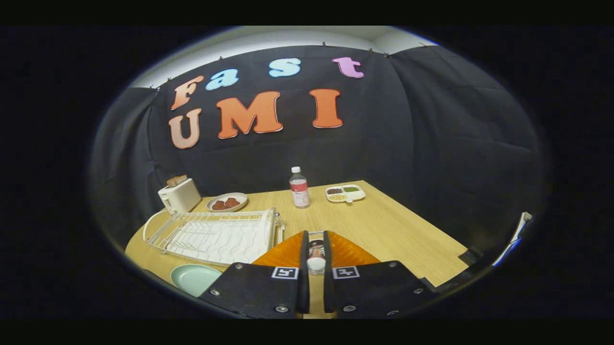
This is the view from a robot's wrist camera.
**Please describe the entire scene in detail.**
A wooden table stands before a black curtain decorated with large colourful letters. On the table are a toaster, a plate of reddish-brown food, a white dish rack, a bottle with a pinkish label, a divided tray and a pale green dish. A black and orange gripper extends into view from the bottom of the frame.

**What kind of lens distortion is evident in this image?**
Strong fisheye distortion

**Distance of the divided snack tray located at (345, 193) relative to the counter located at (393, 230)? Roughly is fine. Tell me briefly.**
It's about 30 centimeters.

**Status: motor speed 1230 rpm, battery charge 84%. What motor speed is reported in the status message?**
The reported motor speed is 1230 rpm.

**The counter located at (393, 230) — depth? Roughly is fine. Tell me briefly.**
About 39 centimeters.

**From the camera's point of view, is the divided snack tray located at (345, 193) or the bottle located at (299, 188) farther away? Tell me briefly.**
the divided snack tray

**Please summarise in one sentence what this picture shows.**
The picture shows a fisheye view of a gripper at a wooden table set with kitchen items, in front of a black curtain bearing colourful letters.

